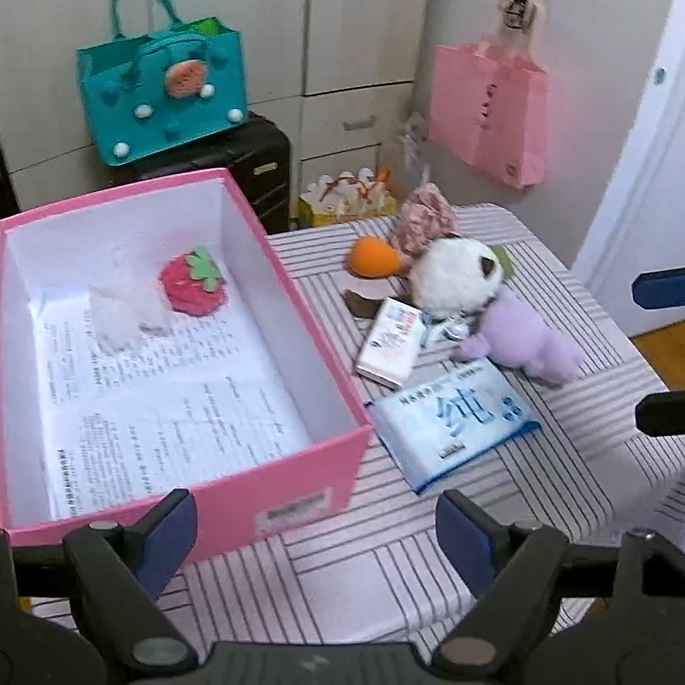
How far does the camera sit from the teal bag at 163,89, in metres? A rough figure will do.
0.79 metres
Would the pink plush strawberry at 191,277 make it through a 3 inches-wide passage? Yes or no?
yes
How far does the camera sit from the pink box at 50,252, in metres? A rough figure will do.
0.41 metres
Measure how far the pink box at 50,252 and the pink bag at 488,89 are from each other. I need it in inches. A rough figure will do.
38 inches
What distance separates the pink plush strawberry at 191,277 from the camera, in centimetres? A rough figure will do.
44 centimetres
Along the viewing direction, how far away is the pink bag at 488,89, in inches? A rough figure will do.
38 inches
